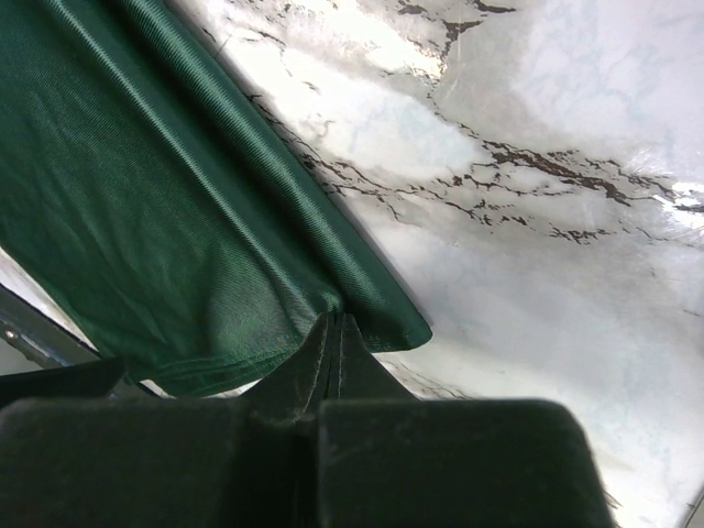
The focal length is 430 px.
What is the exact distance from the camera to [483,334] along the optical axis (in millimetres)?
139

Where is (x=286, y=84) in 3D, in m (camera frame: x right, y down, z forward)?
(-0.019, -0.049, 0.117)

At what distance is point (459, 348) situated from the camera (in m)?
0.148

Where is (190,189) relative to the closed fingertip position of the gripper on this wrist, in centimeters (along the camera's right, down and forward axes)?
(-5.5, -4.8, 1.0)

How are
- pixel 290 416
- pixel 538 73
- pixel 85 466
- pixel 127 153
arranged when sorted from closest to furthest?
1. pixel 85 466
2. pixel 290 416
3. pixel 538 73
4. pixel 127 153

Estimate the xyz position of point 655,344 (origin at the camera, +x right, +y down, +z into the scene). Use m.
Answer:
(0.079, 0.021, 0.113)

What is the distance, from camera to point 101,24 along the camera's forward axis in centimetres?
13.0

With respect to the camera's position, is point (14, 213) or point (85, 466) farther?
point (14, 213)

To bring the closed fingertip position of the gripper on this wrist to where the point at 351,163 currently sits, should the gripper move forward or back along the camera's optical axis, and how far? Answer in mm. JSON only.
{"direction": "back", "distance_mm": 27}

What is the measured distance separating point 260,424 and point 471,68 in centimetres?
8.6

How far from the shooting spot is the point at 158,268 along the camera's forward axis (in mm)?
205

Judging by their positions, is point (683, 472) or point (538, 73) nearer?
point (538, 73)

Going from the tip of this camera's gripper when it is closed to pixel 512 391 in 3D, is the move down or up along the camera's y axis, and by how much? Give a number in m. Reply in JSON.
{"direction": "down", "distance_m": 0.023}

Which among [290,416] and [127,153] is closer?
[290,416]

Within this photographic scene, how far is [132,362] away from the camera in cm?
29.2

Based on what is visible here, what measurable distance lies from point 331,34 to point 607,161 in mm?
69

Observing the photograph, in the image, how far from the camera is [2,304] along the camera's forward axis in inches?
14.79

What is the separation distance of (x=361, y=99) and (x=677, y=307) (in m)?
0.093

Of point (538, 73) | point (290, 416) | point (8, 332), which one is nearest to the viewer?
point (290, 416)

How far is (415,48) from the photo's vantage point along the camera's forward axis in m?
0.096

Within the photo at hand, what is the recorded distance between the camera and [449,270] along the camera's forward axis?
0.129 m

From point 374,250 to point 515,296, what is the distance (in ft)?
0.146

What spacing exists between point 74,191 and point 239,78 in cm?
12.9

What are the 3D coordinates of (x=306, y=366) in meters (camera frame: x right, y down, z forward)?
(-0.011, 0.022, 0.096)

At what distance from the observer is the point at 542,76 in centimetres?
8.8

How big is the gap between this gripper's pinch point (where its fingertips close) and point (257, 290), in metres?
0.043

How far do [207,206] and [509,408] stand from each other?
0.480 ft
